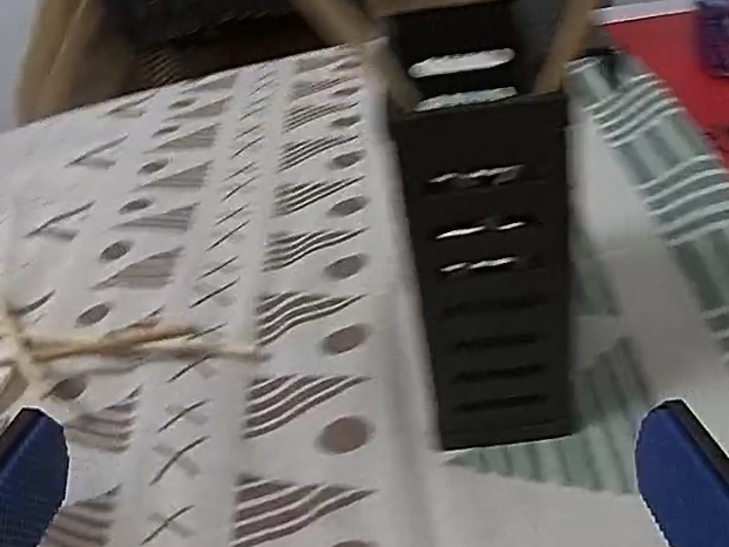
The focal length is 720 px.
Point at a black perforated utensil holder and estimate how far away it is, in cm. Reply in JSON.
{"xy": [481, 168], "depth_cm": 17.0}
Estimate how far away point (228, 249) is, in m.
0.351
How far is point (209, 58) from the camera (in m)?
0.642
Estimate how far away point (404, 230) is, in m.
0.181
